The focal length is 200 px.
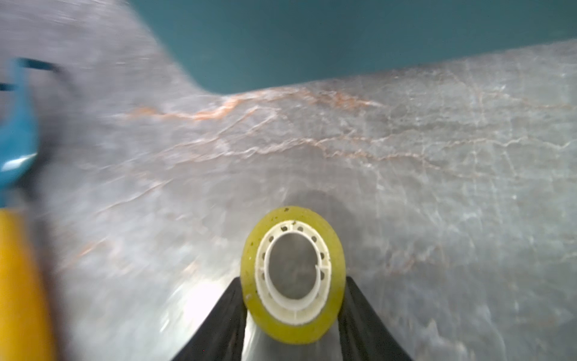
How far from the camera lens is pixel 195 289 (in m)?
0.11

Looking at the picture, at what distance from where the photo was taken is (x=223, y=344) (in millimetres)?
65

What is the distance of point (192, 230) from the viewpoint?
0.386 ft

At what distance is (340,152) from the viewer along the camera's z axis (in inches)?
4.73

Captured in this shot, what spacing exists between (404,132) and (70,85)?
0.24 m

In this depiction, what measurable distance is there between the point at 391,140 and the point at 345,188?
0.04 m

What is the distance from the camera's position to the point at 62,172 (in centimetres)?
13.6

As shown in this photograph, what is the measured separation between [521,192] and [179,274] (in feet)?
0.62

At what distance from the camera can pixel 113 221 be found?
4.89 inches

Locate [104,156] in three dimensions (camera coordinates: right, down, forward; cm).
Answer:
(-12.5, -1.2, 13.6)

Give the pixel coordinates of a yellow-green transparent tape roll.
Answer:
[293, 274]

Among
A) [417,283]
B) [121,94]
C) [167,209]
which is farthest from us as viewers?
[121,94]

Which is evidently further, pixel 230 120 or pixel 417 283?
pixel 230 120

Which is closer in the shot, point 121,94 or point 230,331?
point 230,331

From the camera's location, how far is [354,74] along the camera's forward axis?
0.13 m

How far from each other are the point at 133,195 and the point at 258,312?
10.5 centimetres

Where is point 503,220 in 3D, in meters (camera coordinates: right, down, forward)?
(0.110, 0.022, 0.103)

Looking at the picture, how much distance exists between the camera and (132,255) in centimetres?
11.8
